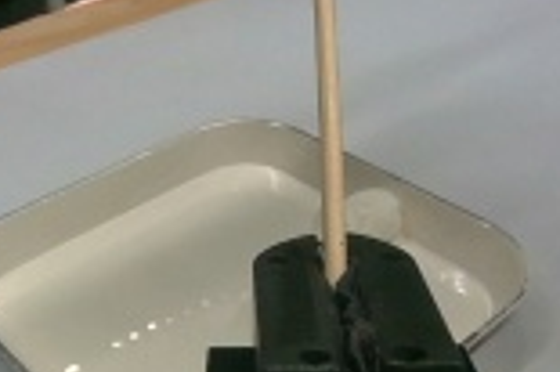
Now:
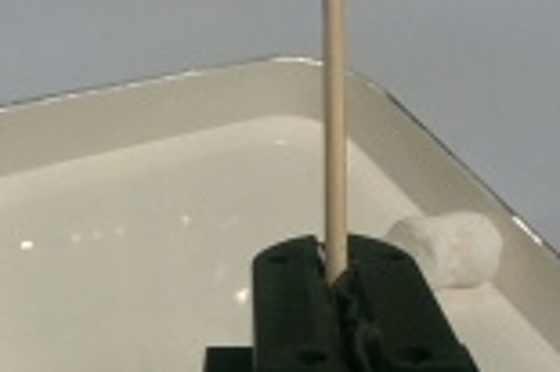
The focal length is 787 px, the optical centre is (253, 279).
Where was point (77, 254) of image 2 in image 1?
[95, 297]
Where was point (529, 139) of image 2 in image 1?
[421, 130]
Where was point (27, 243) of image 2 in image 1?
[58, 299]
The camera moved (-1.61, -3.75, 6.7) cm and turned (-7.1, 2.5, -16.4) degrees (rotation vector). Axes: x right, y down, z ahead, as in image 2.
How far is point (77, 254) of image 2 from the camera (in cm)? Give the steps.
Same point in image 1: (95, 297)
Lens distortion: small
Without the rotation = (95, 297) rotated by (7.1, -2.5, 16.4) degrees = (73, 149)
Parallax in y = 149 − 254 = -105 px
Pixels from centre = 149 − 279 = -130 px
Depth = (focal length × move down − pixels from centre × move ahead) / parallax = (787 × (-3.75) − (-130) × 6.7) / (-105) = (-2951.25 − (-871)) / (-105) = -2080.25 / (-105) = 19.8 cm
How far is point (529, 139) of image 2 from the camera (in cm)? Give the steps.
Same point in image 1: (421, 130)
Lens distortion: small
Without the rotation = (421, 130) rotated by (7.1, -2.5, 16.4) degrees = (440, 80)
Parallax in x = 440 − 529 = -89 px
Pixels from centre = 440 − 253 = 187 px
Depth = (focal length × move right − pixels from centre × move ahead) / parallax = (787 × (-1.61) − 187 × 6.7) / (-89) = (-1267.07 − 1252.9) / (-89) = -2519.97 / (-89) = 28.3 cm
